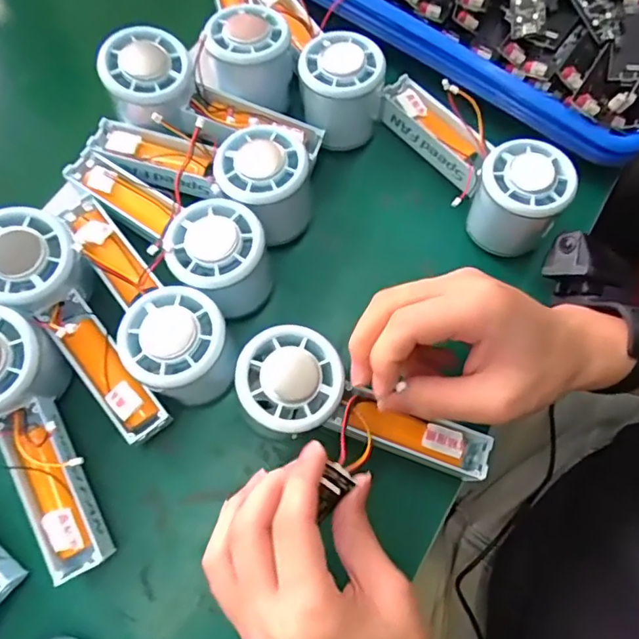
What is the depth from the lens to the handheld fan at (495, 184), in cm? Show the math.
Edge pixels: (383, 88), (570, 203)
Physical span across the view: about 15.2 cm
Span in pixels = sqrt((570 - 383)^2 + (203 - 88)^2) = 220 px
Focal length: about 520 px
Distance from the camera = focal length * physical span / span in pixels = 520 * 15.2 / 220 = 35.9 cm
